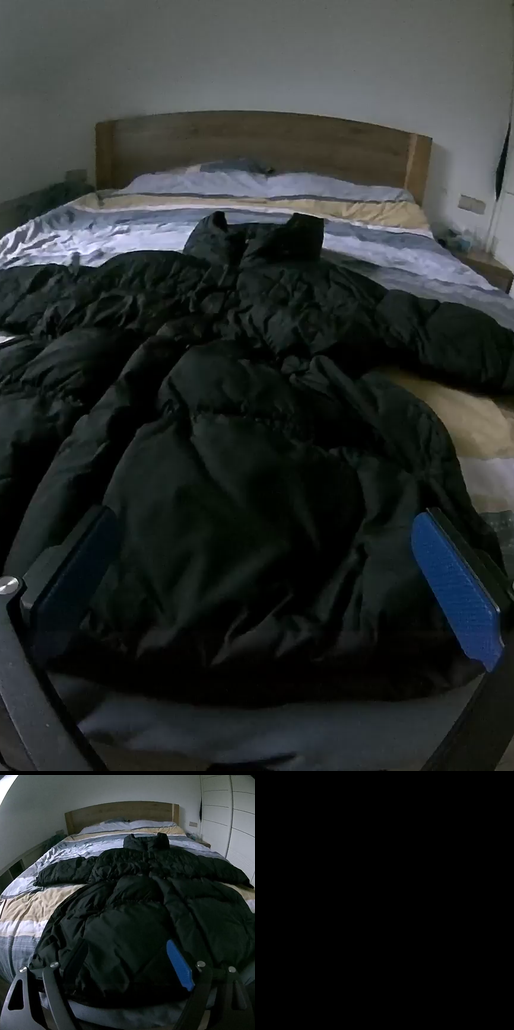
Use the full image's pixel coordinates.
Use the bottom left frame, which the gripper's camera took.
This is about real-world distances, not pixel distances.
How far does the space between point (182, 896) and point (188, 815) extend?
7.250 feet

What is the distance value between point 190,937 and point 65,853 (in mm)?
1069

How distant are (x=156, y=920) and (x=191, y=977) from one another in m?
0.140

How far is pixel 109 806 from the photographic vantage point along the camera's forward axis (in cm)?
145.0

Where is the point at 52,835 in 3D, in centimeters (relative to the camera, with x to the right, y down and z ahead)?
(-136.5, -125.0, 165.4)

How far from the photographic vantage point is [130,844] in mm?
682

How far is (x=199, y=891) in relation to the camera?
10.92 inches

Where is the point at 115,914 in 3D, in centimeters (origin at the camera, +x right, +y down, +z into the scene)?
(-2.3, 2.1, 22.1)

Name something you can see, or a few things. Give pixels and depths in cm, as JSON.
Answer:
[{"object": "large black puffer coat", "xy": [139, 896], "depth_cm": 26.5}, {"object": "wooden headboard", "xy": [121, 814], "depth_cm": 155.1}, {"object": "striped bed", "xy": [31, 908], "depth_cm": 37.5}]

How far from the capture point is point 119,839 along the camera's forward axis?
1068 mm

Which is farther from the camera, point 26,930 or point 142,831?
point 142,831

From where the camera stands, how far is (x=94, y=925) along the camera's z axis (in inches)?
8.11

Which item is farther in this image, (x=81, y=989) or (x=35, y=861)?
(x=35, y=861)

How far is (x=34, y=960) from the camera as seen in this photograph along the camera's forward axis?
0.547ft

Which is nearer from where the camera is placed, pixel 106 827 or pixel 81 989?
pixel 81 989

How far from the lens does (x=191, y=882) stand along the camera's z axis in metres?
0.304

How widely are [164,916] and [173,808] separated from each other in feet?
6.921

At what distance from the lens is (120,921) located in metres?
0.203
